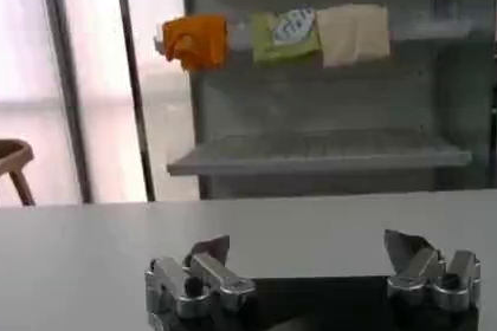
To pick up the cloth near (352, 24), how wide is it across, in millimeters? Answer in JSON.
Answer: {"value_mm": 189}
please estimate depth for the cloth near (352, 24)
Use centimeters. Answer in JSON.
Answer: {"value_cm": 108.5}
